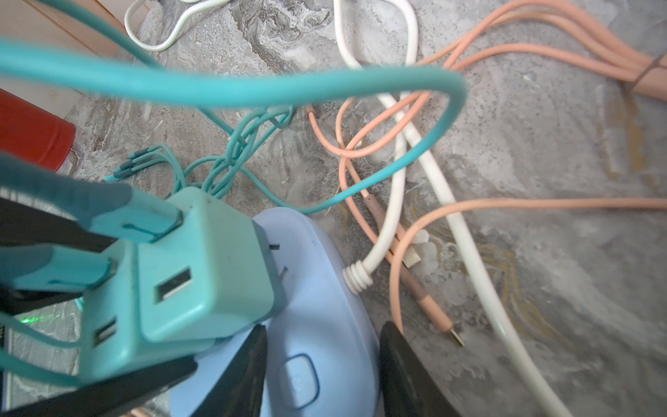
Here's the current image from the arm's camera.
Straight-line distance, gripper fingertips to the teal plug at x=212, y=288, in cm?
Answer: The fingertips are 5.2 cm from the teal plug at x=212, y=288.
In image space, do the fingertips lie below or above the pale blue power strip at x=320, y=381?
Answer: The fingertips appear above the pale blue power strip at x=320, y=381 in the picture.
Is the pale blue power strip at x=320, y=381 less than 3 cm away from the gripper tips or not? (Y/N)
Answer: Y.
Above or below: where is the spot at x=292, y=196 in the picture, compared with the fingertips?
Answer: The spot at x=292, y=196 appears above the fingertips in the picture.
